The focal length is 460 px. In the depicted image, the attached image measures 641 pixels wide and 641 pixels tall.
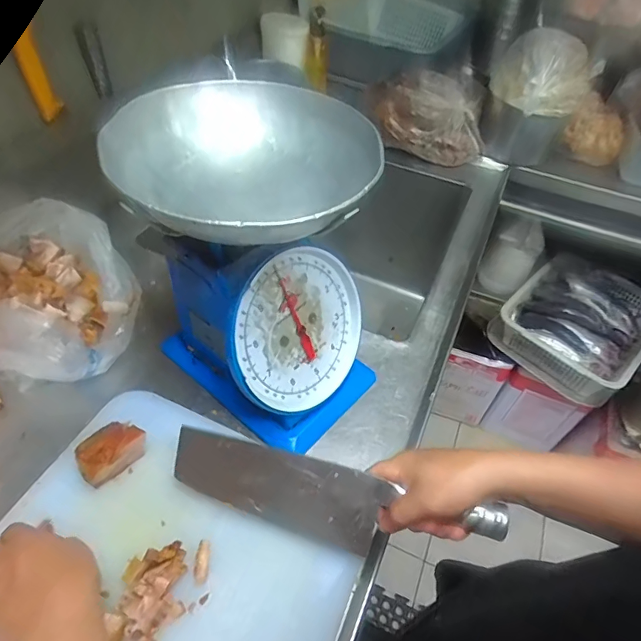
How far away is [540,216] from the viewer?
116.9 centimetres

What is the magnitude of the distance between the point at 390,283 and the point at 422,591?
0.808m

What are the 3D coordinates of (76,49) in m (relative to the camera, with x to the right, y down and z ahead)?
(-0.393, -0.438, 0.746)

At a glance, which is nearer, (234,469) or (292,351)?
(234,469)

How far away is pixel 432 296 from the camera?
0.754m

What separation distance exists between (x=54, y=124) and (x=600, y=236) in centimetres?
118.4

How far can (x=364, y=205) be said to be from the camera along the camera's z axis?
1.171 meters

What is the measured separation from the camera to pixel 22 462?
22.05 inches

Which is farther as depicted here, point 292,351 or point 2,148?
point 2,148

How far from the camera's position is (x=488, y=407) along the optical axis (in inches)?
56.75

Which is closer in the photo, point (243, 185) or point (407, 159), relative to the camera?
point (243, 185)

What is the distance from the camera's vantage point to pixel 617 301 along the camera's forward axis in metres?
1.320

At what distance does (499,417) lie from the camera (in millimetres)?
1449

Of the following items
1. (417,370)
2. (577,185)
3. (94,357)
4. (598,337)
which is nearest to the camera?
(94,357)

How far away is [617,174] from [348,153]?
32.61 inches

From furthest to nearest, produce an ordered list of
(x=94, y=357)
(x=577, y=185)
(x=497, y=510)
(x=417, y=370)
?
(x=577, y=185), (x=417, y=370), (x=94, y=357), (x=497, y=510)

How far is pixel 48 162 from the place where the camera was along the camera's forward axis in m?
0.751

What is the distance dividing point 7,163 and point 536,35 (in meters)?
1.009

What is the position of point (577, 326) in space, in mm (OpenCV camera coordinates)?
(688, 15, 1235)

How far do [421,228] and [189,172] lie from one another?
0.772 m

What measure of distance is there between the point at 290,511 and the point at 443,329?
39.1 centimetres

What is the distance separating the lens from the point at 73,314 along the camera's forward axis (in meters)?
0.664

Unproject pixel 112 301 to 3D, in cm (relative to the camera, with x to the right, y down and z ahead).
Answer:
(-31.0, -2.8, 68.9)
